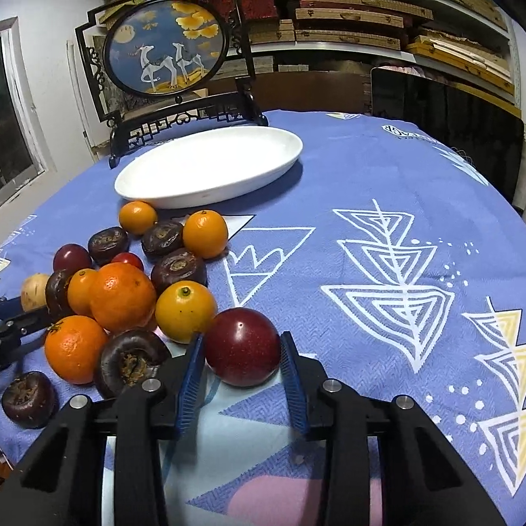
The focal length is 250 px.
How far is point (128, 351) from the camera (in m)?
0.11
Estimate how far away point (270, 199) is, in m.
0.26
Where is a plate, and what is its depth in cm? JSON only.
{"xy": [208, 167], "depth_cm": 34.1}
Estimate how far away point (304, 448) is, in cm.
8.9
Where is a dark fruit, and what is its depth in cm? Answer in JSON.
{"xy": [242, 340], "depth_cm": 10.6}
